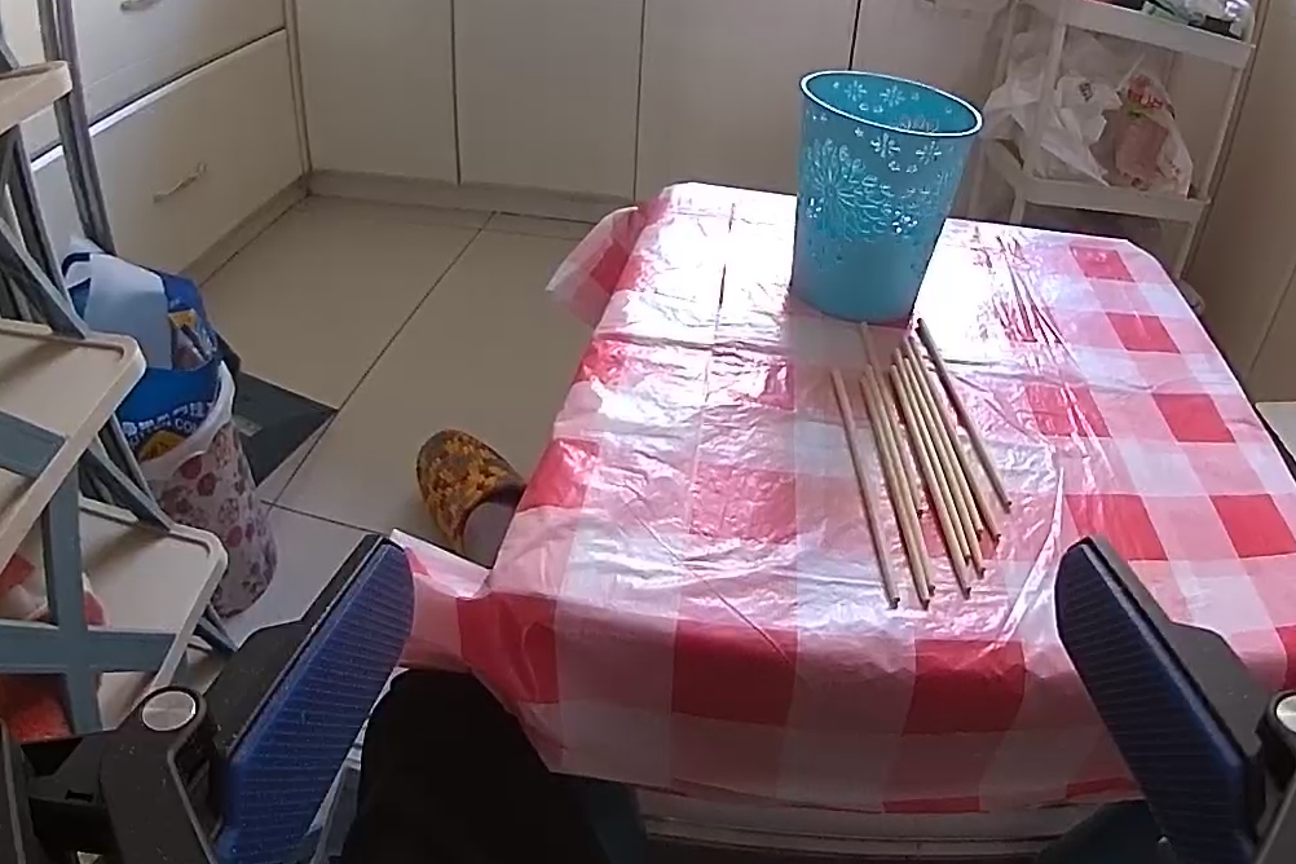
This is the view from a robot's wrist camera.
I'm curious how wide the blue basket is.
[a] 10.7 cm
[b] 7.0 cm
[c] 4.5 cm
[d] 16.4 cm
a

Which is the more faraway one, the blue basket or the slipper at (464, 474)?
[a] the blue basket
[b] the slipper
b

